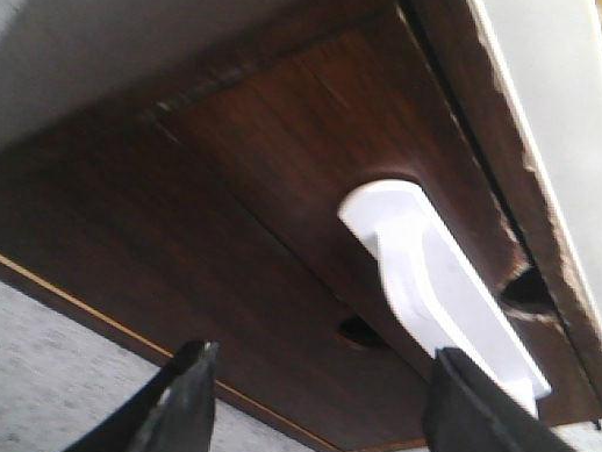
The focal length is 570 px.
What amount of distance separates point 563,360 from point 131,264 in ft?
0.692

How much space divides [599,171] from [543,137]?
2.7 centimetres

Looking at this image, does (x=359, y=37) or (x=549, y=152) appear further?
(x=549, y=152)

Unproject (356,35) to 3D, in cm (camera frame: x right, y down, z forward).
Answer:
(1.4, -4.9, 14.6)

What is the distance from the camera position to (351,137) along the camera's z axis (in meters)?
0.173

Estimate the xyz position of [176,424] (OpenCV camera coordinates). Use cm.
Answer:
(-1.8, 2.9, 8.5)

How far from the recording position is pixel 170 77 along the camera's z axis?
6.30 inches

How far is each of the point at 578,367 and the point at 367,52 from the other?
0.219m

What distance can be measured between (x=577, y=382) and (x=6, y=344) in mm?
276

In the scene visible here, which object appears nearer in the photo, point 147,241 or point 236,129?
point 236,129

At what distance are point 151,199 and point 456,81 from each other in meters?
0.108

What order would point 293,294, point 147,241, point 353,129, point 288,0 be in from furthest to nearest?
point 293,294 > point 147,241 > point 353,129 > point 288,0

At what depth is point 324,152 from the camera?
0.179 m

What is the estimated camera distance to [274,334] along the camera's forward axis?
275 millimetres

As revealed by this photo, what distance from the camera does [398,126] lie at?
0.169m

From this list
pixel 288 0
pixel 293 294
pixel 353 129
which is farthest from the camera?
pixel 293 294

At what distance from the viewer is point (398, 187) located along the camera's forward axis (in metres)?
0.185

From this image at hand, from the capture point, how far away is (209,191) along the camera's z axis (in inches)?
7.70

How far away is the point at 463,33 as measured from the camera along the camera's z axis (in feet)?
0.476

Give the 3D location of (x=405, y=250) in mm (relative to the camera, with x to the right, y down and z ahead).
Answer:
(35, 8, 192)

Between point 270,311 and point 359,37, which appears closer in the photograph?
point 359,37

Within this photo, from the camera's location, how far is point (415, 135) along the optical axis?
0.172 m

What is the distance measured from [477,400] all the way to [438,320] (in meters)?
0.103
